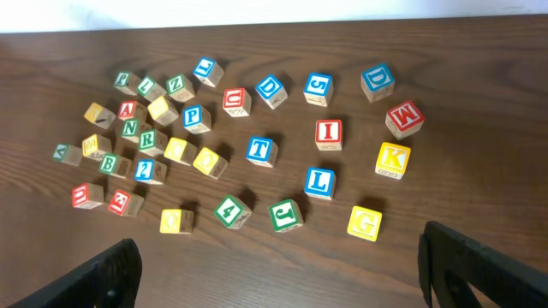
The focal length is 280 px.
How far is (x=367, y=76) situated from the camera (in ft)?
1.116

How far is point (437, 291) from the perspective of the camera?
8.6 cm

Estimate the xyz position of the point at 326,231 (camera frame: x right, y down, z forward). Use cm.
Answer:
(6.6, 9.4, 33.0)

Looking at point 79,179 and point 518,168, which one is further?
point 79,179

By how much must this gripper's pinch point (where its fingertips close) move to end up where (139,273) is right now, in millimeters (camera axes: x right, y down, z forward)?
(-46, 8, 3)

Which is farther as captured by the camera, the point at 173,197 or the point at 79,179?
the point at 79,179

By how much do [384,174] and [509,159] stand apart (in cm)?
12.8

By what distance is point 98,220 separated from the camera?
437 mm

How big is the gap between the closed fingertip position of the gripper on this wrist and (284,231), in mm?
258

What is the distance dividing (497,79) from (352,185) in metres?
0.209

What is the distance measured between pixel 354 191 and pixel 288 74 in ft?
0.638

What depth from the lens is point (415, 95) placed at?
0.347 metres

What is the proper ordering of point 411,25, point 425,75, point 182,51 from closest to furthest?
1. point 425,75
2. point 411,25
3. point 182,51

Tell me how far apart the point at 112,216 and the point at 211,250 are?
0.602ft

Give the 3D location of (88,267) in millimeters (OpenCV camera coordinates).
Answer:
(-50, 31, 75)

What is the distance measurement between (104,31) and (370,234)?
2.108 ft

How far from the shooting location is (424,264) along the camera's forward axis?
9.3 cm

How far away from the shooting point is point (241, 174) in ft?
1.264

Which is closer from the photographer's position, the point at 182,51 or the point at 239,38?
the point at 239,38

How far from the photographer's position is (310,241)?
0.332m

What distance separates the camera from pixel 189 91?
43.8 centimetres

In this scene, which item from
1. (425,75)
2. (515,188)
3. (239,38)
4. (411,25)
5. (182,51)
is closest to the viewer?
(515,188)

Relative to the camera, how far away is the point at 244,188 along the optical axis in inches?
14.87

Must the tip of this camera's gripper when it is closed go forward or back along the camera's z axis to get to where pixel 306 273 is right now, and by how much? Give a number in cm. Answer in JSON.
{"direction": "forward", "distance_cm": 22.8}

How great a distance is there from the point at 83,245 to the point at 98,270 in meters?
0.447

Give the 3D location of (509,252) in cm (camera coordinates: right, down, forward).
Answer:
(23.6, 9.9, 27.2)

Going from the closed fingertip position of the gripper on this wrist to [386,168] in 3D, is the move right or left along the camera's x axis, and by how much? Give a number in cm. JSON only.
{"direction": "right", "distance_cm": 12.5}
